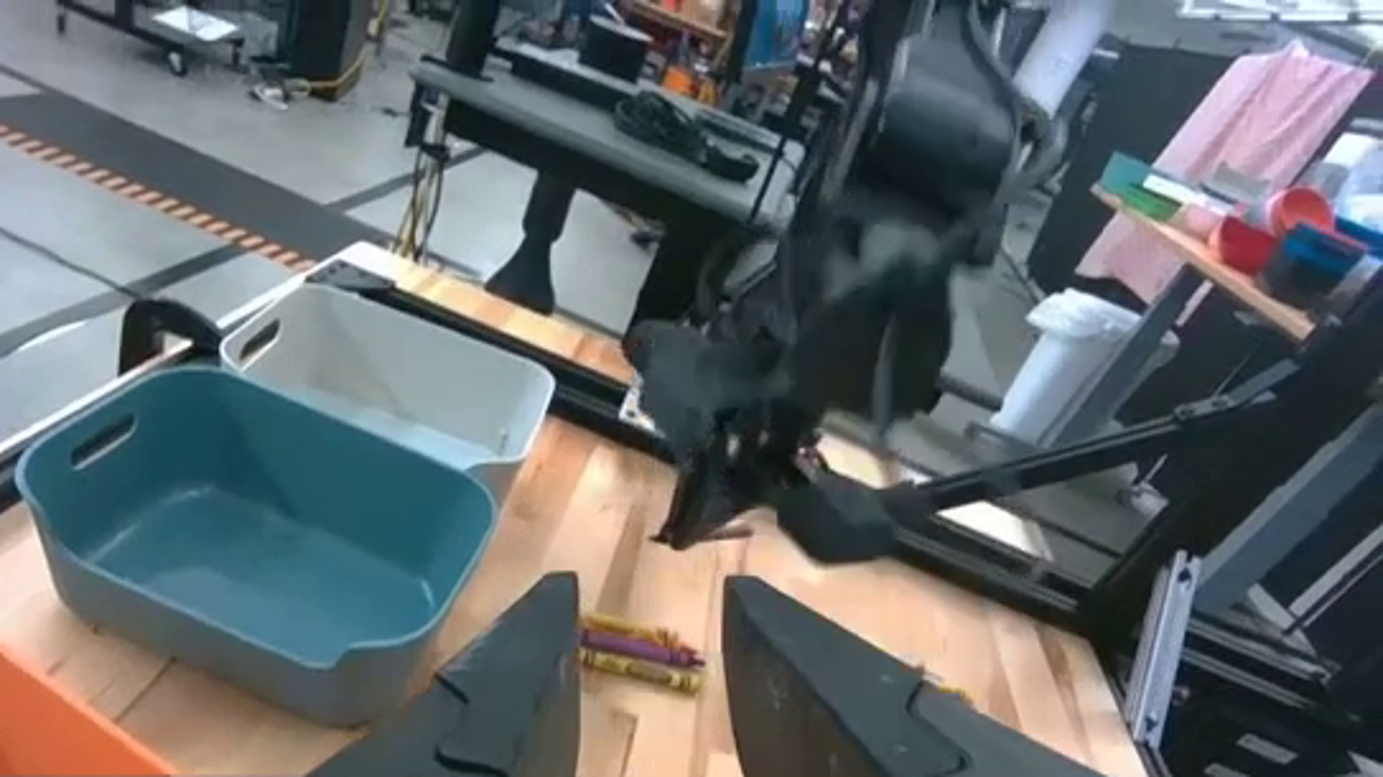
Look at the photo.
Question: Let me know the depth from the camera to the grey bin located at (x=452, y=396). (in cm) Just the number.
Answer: 60.8

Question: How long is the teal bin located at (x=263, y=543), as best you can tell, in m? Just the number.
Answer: 0.219

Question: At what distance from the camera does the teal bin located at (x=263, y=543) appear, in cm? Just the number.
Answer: 47.6

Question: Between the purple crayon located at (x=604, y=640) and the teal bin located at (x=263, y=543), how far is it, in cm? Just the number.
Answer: 20.8

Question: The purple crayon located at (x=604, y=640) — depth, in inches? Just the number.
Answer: 19.7

